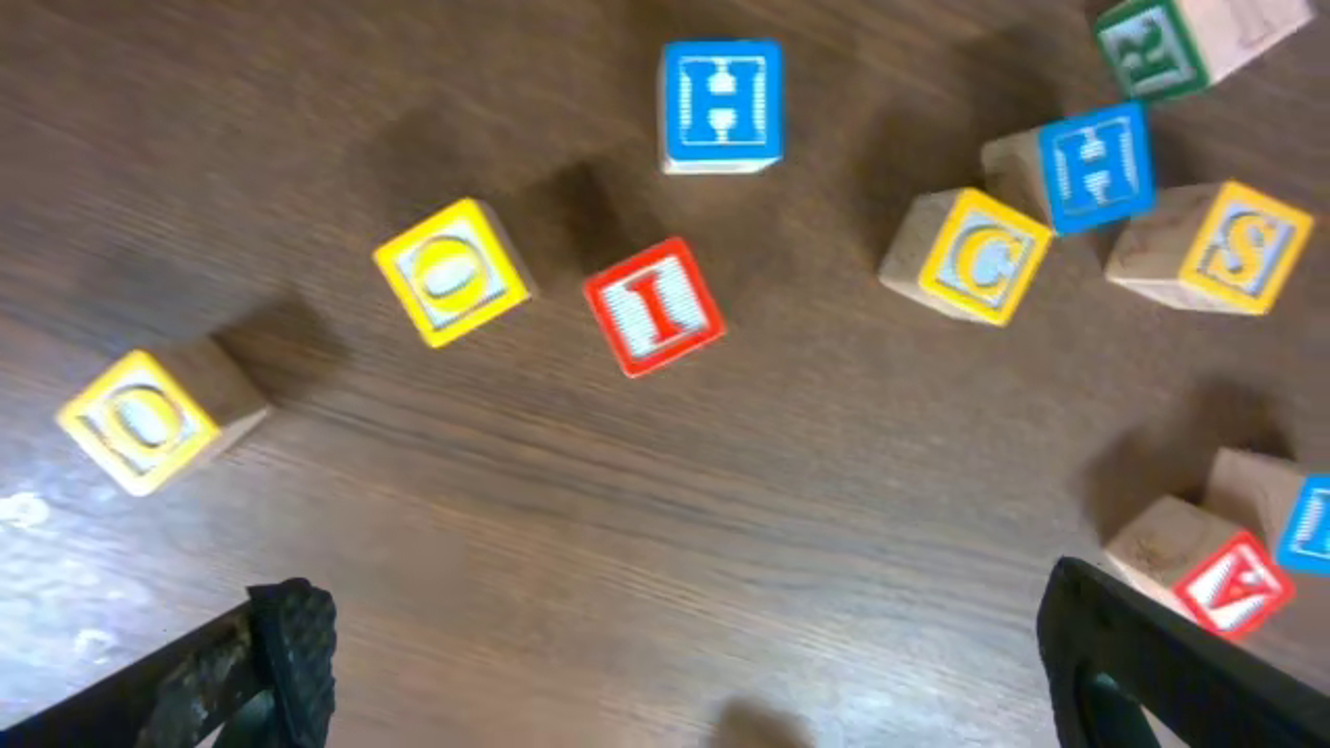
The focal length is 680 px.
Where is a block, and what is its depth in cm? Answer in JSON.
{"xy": [722, 75], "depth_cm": 17.6}
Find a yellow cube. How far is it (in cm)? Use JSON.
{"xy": [1208, 252], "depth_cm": 19.3}
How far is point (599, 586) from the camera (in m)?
0.231
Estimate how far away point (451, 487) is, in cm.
22.3
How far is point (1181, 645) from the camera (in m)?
0.065
